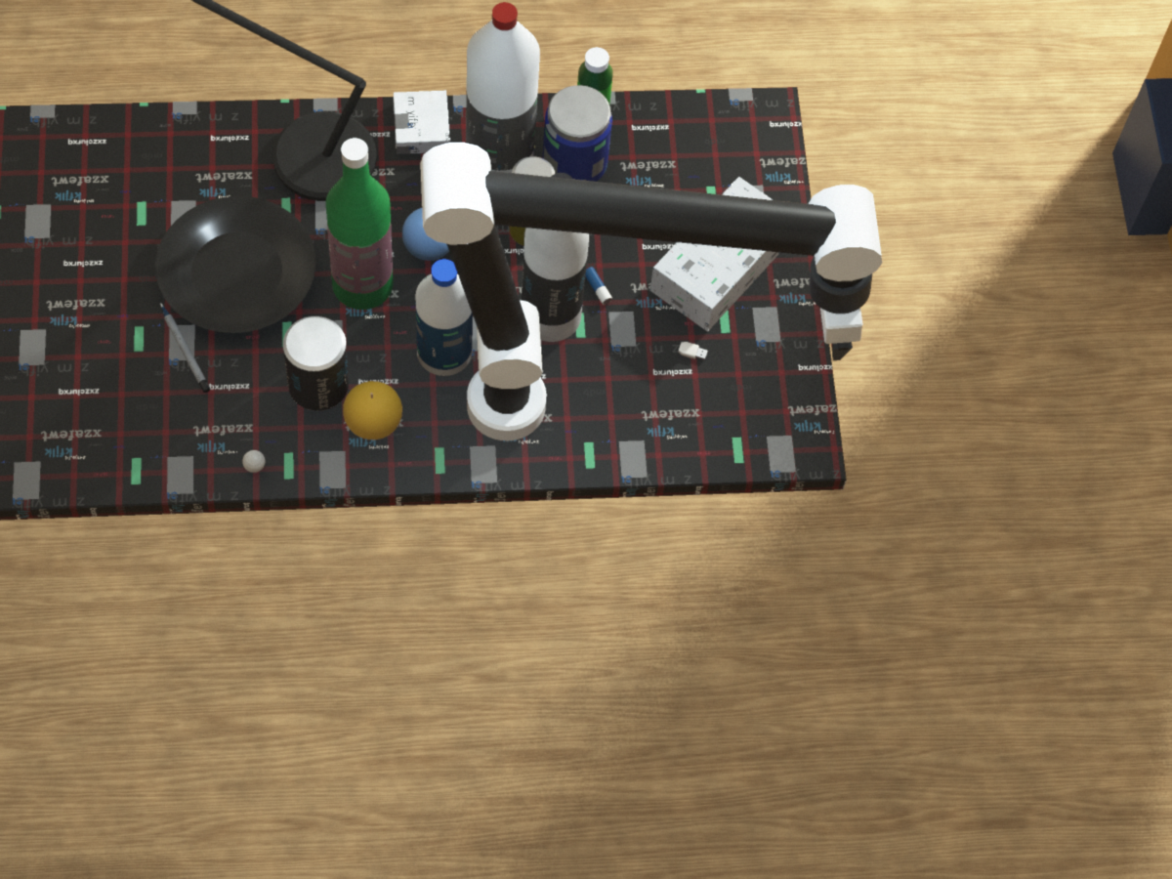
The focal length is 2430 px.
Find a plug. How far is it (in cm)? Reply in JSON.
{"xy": [691, 351], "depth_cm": 301.7}
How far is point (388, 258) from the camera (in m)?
2.961
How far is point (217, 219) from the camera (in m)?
3.064
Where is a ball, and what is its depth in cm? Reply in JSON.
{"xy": [253, 461], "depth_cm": 289.9}
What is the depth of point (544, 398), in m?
2.948
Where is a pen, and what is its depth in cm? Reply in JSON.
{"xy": [186, 351], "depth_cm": 297.9}
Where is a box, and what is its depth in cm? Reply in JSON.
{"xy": [420, 121], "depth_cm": 312.8}
